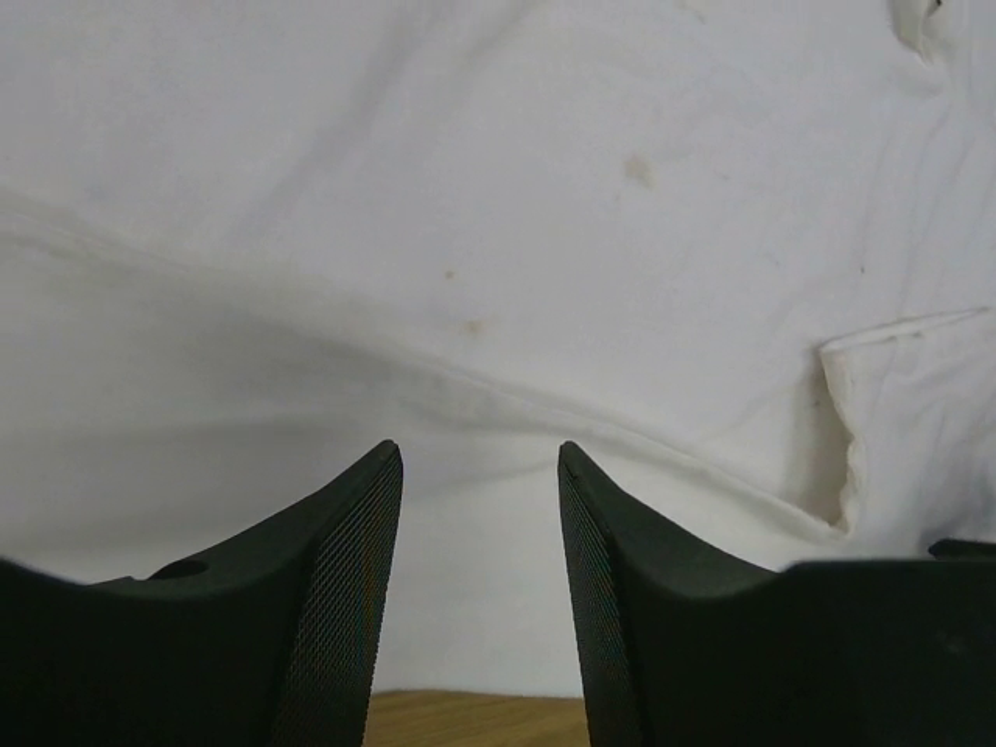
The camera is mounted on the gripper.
Can you tell me the distance from the gripper's fingers to the white cloth at (478, 234)? Reply in plain English.
I'd put it at 8.5cm.
